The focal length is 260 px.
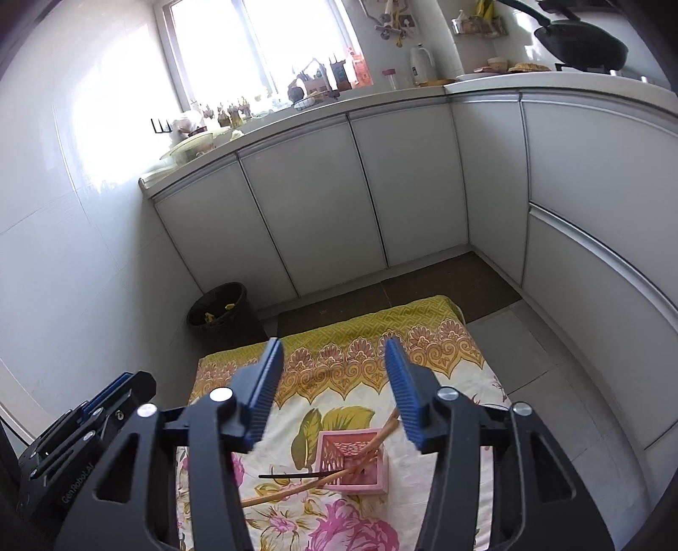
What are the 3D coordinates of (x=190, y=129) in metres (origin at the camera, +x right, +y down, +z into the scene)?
(-0.807, -0.846, 1.122)

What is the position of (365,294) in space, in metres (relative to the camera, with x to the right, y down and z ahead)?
(0.138, 0.063, 1.144)

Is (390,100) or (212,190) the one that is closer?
(390,100)

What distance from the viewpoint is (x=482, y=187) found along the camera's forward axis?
2.653ft

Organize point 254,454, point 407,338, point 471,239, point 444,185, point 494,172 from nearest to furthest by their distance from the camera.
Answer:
point 254,454 < point 407,338 < point 494,172 < point 444,185 < point 471,239

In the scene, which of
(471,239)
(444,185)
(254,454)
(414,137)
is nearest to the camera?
(254,454)

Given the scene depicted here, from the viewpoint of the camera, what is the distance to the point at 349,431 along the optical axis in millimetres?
273

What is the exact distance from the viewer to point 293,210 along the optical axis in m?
0.923

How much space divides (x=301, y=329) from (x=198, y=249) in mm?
547

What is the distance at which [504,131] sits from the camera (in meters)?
0.552

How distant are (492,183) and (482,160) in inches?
3.41

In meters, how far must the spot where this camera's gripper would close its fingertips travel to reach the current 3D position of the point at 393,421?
0.154

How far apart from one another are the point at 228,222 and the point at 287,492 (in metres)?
0.908

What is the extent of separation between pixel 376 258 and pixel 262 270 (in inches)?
18.40

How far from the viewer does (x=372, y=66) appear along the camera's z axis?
3.472ft

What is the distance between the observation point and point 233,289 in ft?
3.173

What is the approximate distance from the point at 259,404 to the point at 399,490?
0.325 meters

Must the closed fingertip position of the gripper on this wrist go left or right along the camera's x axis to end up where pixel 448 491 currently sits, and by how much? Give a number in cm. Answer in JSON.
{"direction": "right", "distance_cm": 2.5}

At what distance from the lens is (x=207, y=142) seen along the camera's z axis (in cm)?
93.9

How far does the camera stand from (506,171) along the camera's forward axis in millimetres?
632

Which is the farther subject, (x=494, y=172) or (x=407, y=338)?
(x=494, y=172)

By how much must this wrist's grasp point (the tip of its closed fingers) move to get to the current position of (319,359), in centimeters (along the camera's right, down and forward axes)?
(-3.1, 12.0, 37.4)

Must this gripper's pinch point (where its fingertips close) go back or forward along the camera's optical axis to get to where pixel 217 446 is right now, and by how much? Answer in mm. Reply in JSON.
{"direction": "back", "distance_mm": 73}

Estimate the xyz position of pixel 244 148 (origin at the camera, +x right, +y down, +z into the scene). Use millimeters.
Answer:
(-309, -451, 778)

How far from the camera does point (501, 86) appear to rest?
441mm

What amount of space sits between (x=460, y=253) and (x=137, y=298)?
1.319 meters

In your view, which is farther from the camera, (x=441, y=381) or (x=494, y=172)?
(x=494, y=172)
